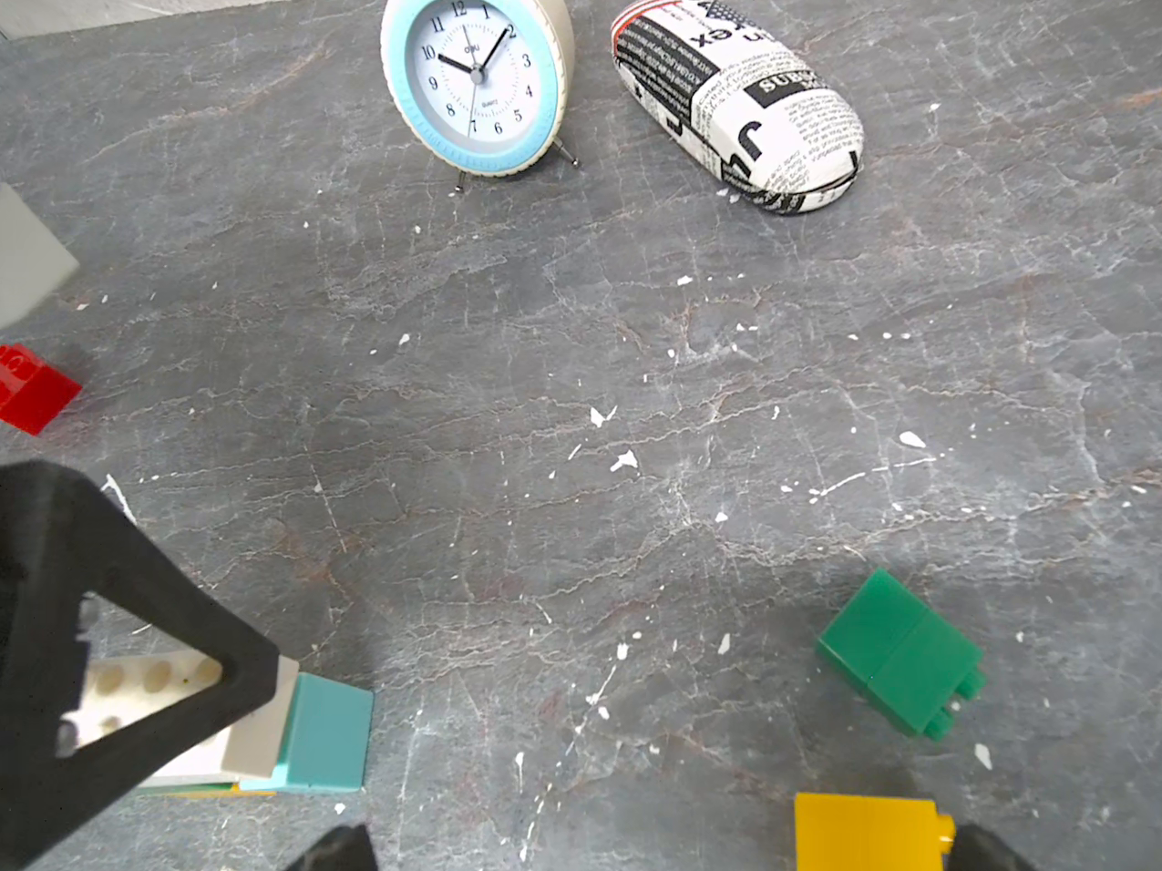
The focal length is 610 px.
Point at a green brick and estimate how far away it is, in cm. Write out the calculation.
Pixel: (910, 661)
Opposite edges: (870, 700), (940, 617)
Span in pixels = √((940 - 870)² + (700 - 617)²) = 109 px
Physical span ≈ 3.3 cm
Distance = focal length · physical span / span in pixels = 610 · 3.3 / 109 = 18.5 cm
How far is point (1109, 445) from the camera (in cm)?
21.9
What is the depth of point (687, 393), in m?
0.26
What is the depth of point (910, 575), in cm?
21.3
